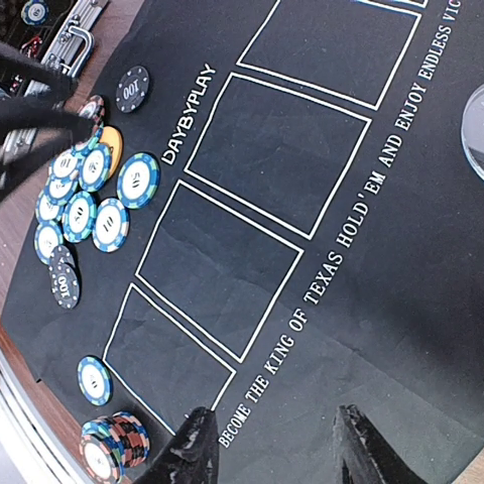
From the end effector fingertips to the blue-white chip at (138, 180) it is 7.3 in.
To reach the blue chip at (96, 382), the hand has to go left.
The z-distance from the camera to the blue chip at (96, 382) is 8.8 in.
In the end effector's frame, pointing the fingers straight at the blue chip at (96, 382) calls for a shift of 5.3 in left and 4.1 in down.
